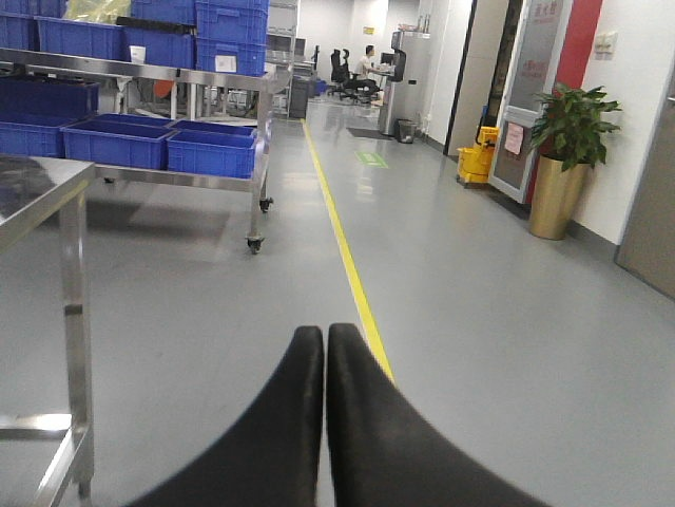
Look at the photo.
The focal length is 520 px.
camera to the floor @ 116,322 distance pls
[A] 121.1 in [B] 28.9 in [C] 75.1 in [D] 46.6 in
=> C
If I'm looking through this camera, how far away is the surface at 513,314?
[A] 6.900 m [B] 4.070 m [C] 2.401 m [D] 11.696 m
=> C
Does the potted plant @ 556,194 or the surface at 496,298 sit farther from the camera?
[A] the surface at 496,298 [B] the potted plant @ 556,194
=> B
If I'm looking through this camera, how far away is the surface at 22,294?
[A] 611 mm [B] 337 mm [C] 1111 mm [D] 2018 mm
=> D
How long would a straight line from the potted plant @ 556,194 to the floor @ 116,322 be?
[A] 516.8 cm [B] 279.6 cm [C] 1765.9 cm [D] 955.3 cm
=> B
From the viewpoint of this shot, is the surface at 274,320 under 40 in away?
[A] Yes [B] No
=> B
